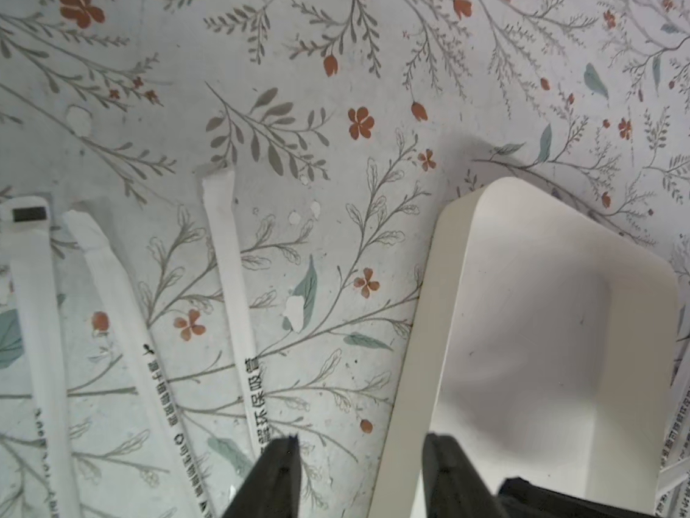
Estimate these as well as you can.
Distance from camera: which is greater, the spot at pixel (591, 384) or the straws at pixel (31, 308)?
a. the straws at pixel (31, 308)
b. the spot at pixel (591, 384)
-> b
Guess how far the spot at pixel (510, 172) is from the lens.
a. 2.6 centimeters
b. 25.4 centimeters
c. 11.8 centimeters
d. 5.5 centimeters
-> b
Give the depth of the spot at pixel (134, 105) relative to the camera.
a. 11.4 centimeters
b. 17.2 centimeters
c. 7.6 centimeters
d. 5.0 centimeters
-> b
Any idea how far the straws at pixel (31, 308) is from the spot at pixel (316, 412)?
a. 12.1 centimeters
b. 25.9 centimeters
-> a
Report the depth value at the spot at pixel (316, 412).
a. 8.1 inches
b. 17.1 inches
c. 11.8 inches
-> a
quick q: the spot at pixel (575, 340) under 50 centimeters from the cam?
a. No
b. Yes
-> b
